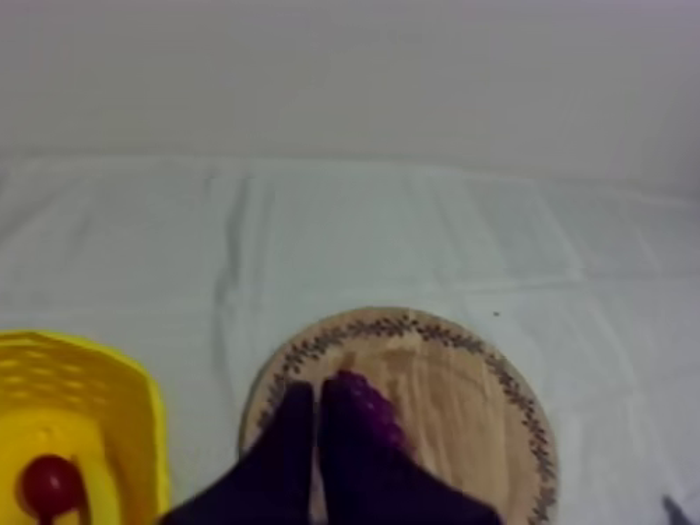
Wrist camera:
What distance separates the pale wall @ (298, 71) from pixel (396, 94)?
Answer: Approx. 13.1 cm.
Depth estimate for pixel (263, 253), please.
Answer: Approx. 59.4 cm.
Who is nearer to the camera, the pale wall @ (298, 71) or pixel (661, 313)?
Answer: The pale wall @ (298, 71).
What depth would a depth sensor at the camera report for pixel (526, 313)?
Answer: Approx. 64.3 cm.
How much distance separates the camera from pixel (396, 94)?
Answer: Approx. 65.7 cm.
How far into the scene is pixel (211, 112), counting from the camera?
Answer: Approx. 61.2 cm.
